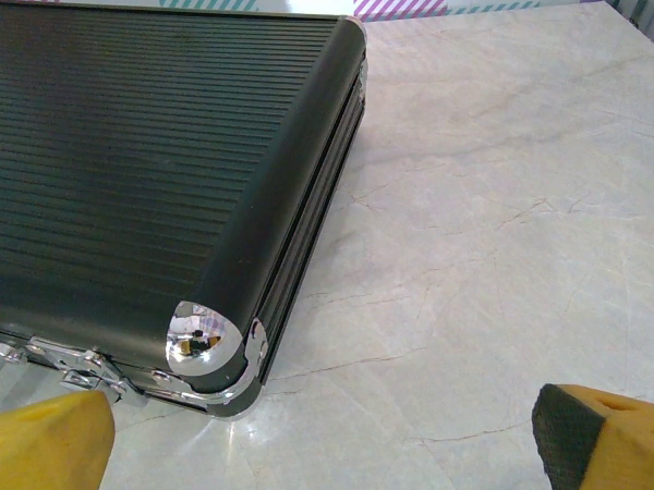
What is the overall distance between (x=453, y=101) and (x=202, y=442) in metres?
0.254

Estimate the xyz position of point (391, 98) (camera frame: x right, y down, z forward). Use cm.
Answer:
(4.5, -10.1, 29.7)

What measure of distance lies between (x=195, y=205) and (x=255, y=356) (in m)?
0.053

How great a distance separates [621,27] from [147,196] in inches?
15.42

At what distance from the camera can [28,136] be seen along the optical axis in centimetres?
17.2

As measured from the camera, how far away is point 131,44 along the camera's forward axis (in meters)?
0.222

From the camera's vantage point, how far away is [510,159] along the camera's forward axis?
25.0 cm

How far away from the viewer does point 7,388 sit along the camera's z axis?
0.170 metres

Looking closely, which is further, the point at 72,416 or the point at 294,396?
the point at 294,396

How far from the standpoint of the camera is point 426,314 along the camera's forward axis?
0.186 meters

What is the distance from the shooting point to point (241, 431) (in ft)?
0.513

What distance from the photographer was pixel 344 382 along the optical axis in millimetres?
167

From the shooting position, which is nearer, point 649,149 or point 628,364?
point 628,364

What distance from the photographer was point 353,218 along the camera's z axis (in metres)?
0.225

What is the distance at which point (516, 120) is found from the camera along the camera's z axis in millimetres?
274

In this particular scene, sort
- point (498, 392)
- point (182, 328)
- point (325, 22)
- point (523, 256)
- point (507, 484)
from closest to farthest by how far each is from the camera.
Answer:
point (182, 328)
point (507, 484)
point (498, 392)
point (523, 256)
point (325, 22)

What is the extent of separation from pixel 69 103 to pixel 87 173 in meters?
0.056

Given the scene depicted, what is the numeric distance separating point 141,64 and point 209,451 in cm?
17.9

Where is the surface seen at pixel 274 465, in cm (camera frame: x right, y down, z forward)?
(-1.9, 7.8, 14.9)

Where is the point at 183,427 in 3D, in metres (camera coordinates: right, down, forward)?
(-0.054, 0.069, 0.158)

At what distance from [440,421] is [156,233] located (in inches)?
4.69

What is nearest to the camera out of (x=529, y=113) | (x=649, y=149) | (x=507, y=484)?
(x=507, y=484)
